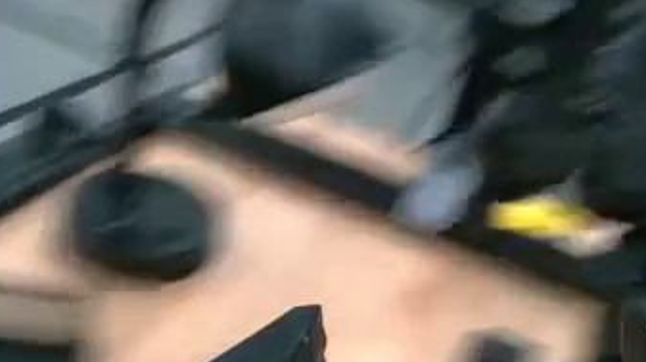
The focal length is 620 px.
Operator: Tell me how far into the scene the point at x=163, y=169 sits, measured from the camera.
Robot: roughly 0.604m
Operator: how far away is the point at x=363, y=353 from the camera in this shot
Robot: roughly 0.459m
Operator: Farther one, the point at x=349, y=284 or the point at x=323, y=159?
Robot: the point at x=323, y=159
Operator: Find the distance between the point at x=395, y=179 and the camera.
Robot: roughly 0.650m
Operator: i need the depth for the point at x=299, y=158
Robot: roughly 0.648m
